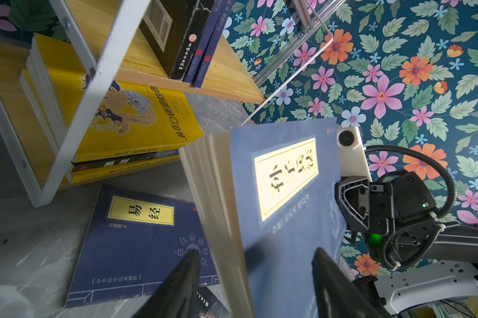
Is the labelled navy book at (x=264, y=172) aligned with the gripper to within 22 mm, going by the line the gripper points along? Format: JSON
Answer:
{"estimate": false}
Would the fingertips go beyond being level with the labelled navy book at (x=264, y=172) if the gripper moved 10 mm the way it points? Format: JSON
Answer:
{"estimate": false}
